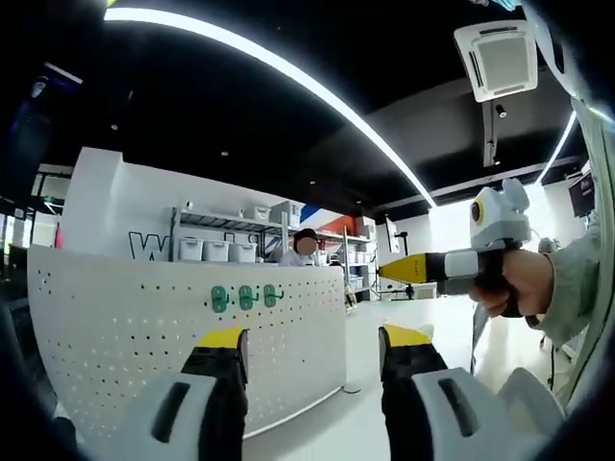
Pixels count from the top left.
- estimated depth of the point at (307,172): 342.4 centimetres
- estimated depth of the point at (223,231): 288.9 centimetres
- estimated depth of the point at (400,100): 195.6 centimetres
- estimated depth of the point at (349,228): 516.4 centimetres
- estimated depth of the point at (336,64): 152.8 centimetres
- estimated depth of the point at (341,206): 484.1 centimetres
